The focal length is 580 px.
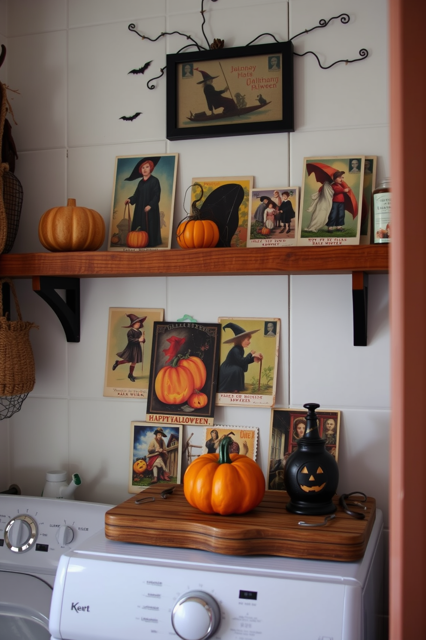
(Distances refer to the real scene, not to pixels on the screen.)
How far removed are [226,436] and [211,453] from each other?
0.36 feet

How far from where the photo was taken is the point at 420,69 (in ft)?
1.57

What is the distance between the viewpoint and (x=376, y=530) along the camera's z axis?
1145mm

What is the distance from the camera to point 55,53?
1499mm

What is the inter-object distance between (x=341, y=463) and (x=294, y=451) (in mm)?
218

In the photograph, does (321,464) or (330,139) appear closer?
(321,464)

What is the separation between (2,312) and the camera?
4.83 feet

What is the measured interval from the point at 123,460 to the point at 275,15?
1.13m

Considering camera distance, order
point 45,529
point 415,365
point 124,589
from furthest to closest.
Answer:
1. point 45,529
2. point 124,589
3. point 415,365

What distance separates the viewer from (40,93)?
1514mm

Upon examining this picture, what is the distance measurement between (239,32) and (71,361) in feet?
2.98

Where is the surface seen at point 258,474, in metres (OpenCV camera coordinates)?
(0.09, 0.30, 1.10)

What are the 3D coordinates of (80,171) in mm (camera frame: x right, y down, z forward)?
(-343, -383, 1485)

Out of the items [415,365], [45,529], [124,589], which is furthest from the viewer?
[45,529]

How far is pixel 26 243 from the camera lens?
1525mm

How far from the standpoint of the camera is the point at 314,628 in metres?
0.89

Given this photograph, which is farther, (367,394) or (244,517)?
(367,394)

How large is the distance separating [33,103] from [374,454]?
1229 millimetres

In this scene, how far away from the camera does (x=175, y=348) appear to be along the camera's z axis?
55.5 inches

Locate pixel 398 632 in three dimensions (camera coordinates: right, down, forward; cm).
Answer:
(16, 26, 49)

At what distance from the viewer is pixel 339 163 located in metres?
1.30

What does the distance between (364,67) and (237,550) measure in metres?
1.06

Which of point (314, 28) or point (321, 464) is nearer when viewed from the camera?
point (321, 464)
